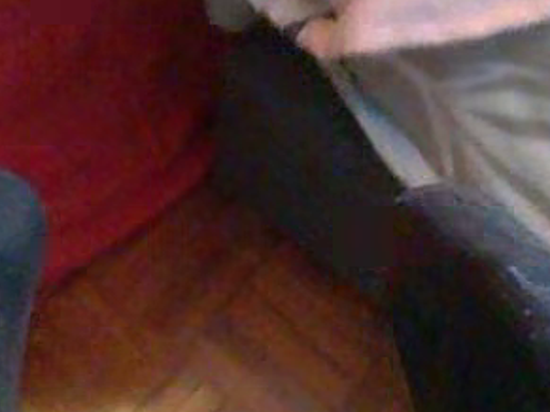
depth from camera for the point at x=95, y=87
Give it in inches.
About 19.6 inches.
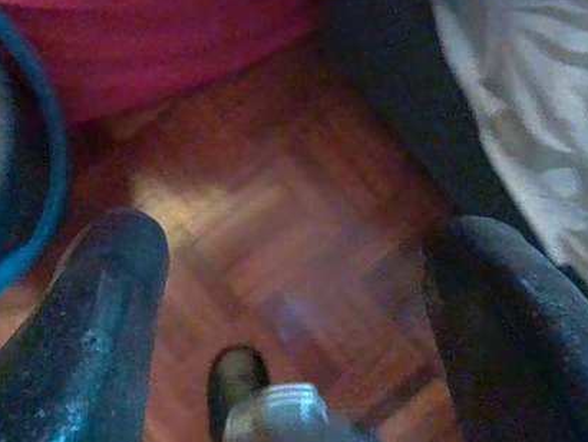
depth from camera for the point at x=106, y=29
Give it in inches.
About 16.5 inches.
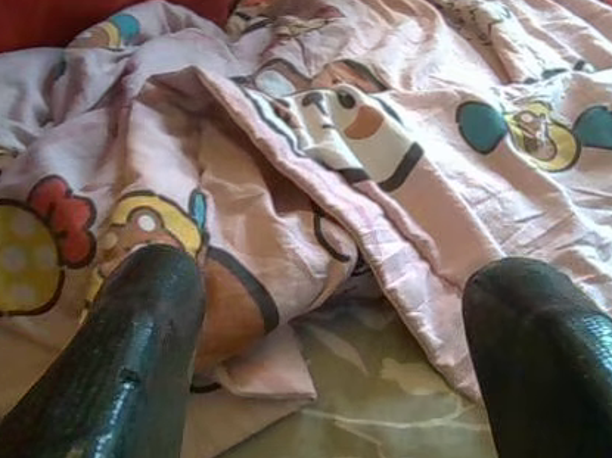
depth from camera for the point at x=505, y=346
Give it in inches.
About 3.5 inches.
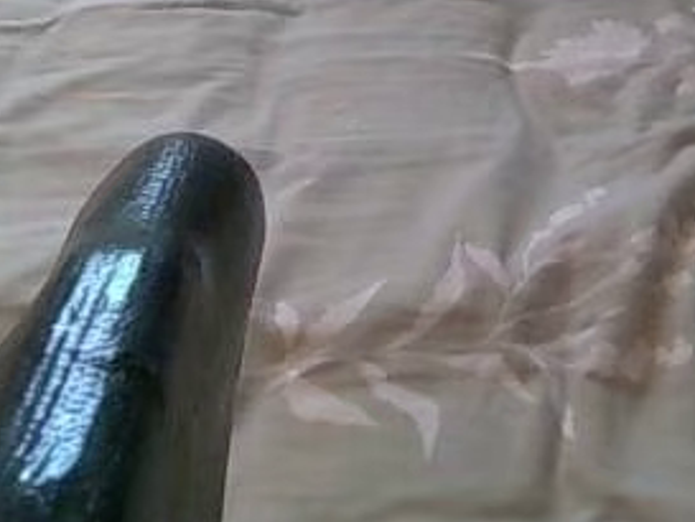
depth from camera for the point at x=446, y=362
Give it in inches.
About 16.4 inches.
